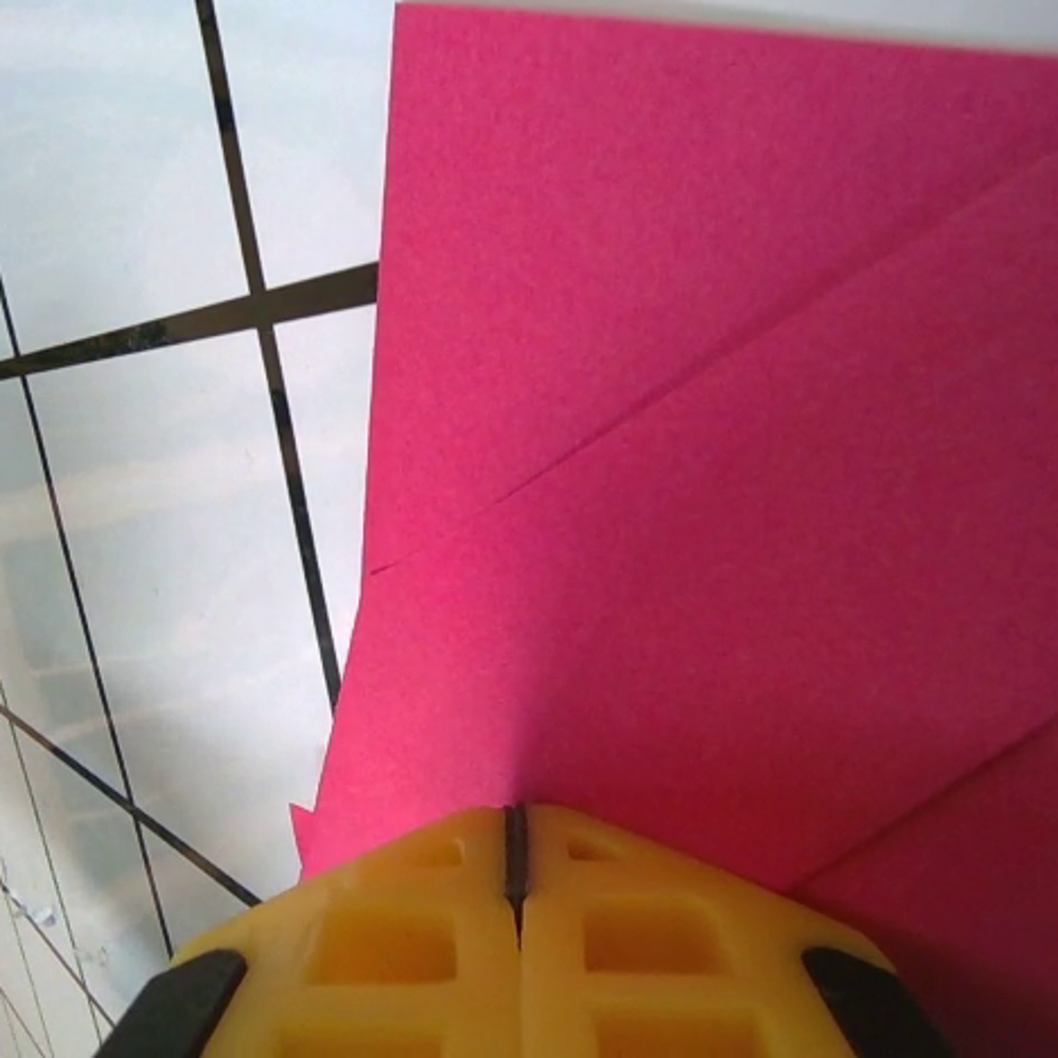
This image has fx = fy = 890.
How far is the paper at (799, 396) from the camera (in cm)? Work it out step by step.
True span ~ 6.1 cm
Endpoints: (765, 880), (825, 40)
Span in pixels = sqrt((825 - 765)**2 + (880 - 40)**2) = 842 px
Distance from the camera = focal length * true span / span in pixels = 890 * 6.1 / 842 = 6.4 cm
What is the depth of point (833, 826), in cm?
6.7
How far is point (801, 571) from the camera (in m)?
0.063
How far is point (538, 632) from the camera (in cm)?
8.4
